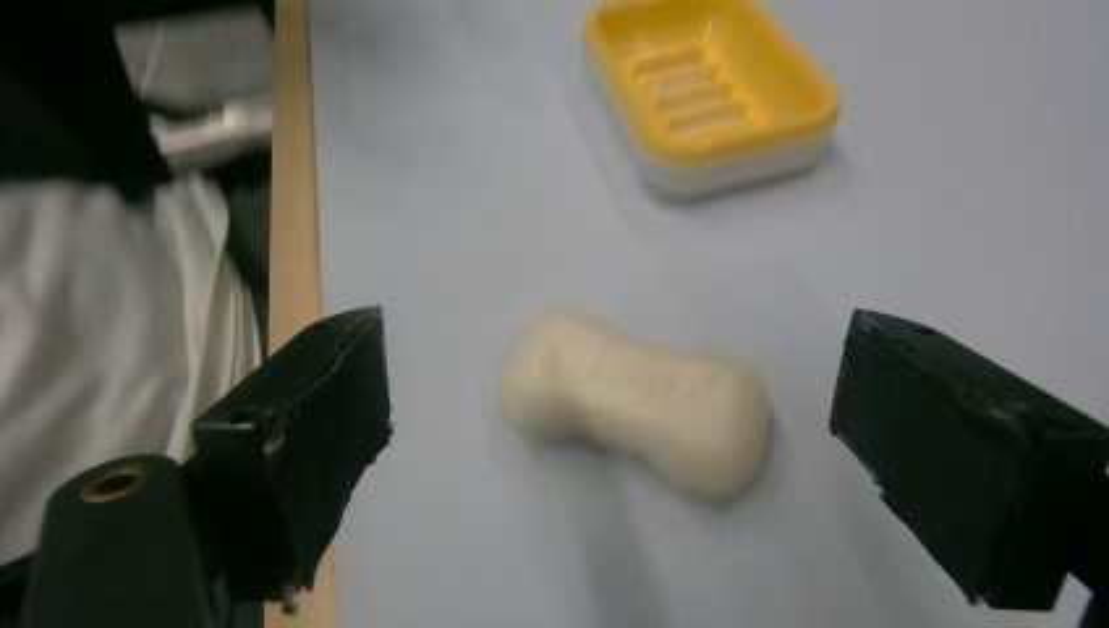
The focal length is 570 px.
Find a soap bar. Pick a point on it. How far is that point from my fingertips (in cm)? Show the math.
Where the fingertips would meet: pixel (598, 346), depth ~ 11.2 cm
Soap bar: pixel (636, 401), depth ~ 18.7 cm
Forward = object depth - fingertip depth = 18.7 - 11.2 = 7.5 cm
Right of the fingertips ~ 1.8 cm
Down from the fingertips ~ 2.2 cm
Total distance = sqrt(forward**2 + right**2 + down**2) = sqrt(7.5**2 + 1.8**2 + 2.2**2) = 8.0 cm
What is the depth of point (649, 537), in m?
0.193
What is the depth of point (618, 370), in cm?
19.2
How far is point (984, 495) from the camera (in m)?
0.063
